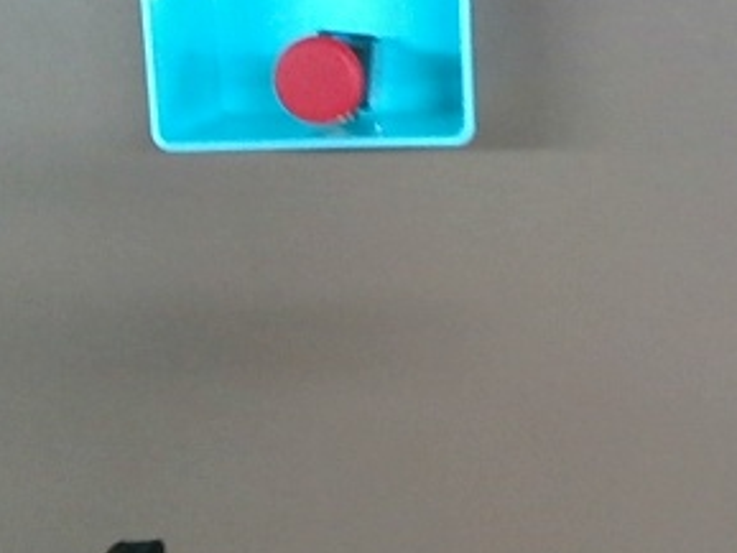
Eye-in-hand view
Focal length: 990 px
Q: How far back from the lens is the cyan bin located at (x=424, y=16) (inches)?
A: 19.4 inches
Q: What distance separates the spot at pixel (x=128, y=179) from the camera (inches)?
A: 21.3 inches
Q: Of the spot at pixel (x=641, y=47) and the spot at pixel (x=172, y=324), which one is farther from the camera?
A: the spot at pixel (x=172, y=324)
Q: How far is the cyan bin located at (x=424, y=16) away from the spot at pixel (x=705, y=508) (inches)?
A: 12.0 inches
